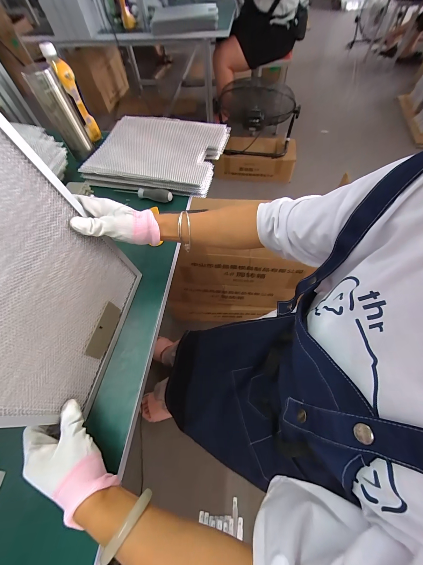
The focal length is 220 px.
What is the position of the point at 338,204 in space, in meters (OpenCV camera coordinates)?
(0.150, -0.092, 0.263)

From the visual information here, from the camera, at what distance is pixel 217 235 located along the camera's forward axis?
0.376m

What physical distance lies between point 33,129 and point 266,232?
0.582m

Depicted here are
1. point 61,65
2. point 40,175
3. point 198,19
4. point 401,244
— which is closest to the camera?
point 401,244

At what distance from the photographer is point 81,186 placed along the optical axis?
0.494 meters

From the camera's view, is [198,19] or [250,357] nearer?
[250,357]

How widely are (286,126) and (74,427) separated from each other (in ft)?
7.854

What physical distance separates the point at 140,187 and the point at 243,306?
2.092 ft

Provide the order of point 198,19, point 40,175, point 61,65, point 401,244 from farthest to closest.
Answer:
point 198,19 → point 61,65 → point 40,175 → point 401,244

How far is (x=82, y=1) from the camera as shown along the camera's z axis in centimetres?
109.4

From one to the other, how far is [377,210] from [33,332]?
40.0 centimetres

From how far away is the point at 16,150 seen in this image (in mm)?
230

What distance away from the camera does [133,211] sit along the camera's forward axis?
329 mm

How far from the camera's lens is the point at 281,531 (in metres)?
0.218

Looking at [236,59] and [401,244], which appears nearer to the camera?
[401,244]

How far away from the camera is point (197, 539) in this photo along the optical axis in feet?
0.779

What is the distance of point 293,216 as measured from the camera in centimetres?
32.6

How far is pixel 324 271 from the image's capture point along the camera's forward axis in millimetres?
300

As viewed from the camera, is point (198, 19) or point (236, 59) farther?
point (236, 59)

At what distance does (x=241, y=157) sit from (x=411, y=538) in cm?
175.3

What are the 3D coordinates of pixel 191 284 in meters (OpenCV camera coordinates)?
(-0.076, 0.007, 0.875)

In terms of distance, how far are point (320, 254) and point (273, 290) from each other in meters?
0.523

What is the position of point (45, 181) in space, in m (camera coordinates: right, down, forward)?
(-0.194, -0.118, 0.261)
